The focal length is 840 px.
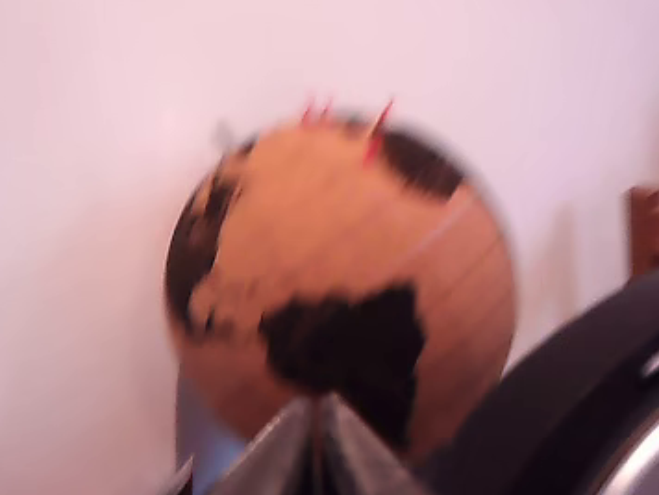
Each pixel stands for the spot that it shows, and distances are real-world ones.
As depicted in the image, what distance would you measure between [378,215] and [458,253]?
0.191ft

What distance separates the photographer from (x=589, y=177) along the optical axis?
0.965 meters

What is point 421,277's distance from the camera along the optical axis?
499mm

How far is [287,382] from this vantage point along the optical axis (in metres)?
0.487

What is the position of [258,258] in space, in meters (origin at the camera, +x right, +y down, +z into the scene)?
(-0.042, 0.007, 0.491)

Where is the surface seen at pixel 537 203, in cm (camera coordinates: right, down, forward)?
(22.5, -4.9, 92.4)

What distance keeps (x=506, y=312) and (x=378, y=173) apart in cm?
12.8

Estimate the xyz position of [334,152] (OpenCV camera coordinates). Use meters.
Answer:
(0.003, -0.058, 0.514)

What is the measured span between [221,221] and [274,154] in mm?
54

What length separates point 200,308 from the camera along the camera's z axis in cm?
50.6

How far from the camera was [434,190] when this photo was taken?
520mm

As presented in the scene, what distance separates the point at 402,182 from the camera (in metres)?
0.511

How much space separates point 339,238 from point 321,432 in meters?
0.372

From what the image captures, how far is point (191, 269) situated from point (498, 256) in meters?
0.196

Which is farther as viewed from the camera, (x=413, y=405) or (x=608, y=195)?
(x=608, y=195)

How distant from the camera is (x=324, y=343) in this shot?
18.94 inches

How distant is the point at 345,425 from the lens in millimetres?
119

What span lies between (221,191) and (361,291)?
0.376 feet

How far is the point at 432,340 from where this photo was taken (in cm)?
50.3
